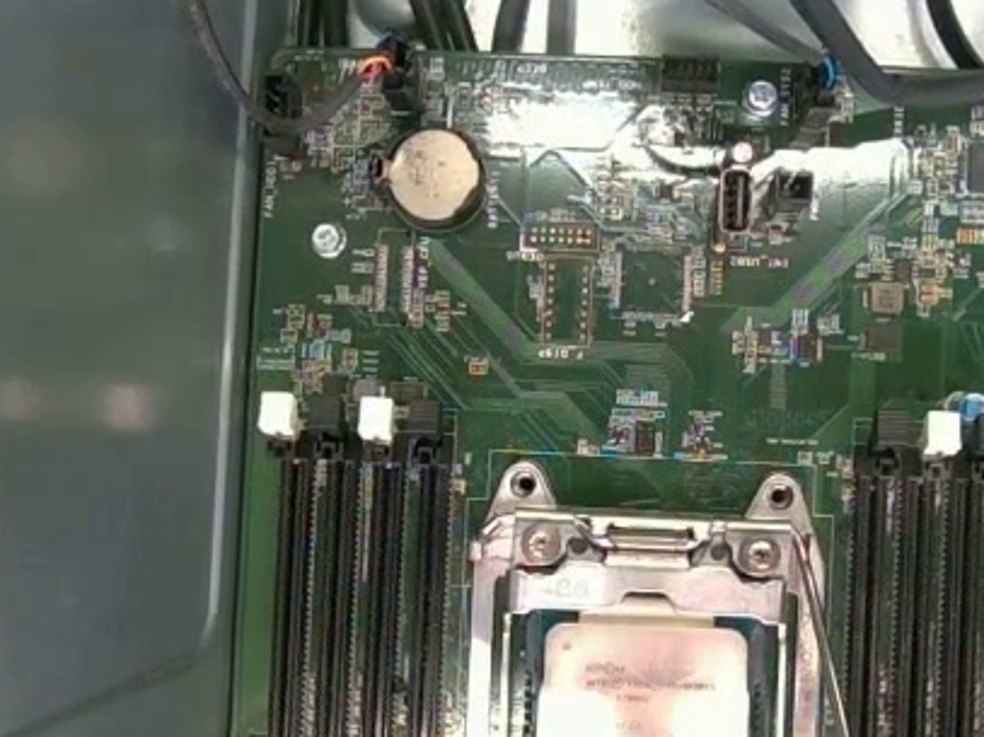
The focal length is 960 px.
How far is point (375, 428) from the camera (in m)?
0.194
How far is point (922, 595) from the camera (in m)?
0.205
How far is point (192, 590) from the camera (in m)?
0.196
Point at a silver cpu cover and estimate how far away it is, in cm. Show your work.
Location: (637, 636)
Endpoints: (470, 673), (818, 686)
Apparent size = sqrt((818 - 470)^2 + (686 - 673)^2) = 348 px
True size ≈ 7.5 cm
Distance from the camera = focal length * true size / apparent size = 960 * 7.5 / 348 = 20.7 cm
